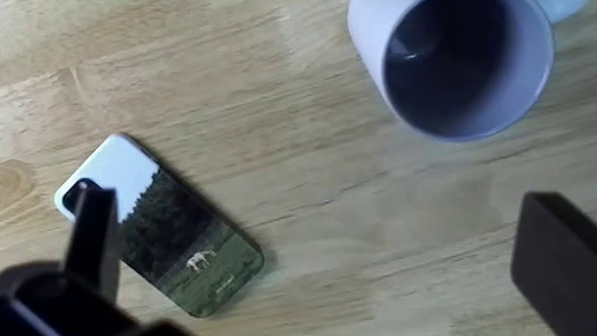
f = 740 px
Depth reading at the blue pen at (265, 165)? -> The camera can't see the blue pen from here.
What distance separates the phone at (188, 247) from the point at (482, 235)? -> 21.2 cm
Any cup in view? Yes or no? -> yes
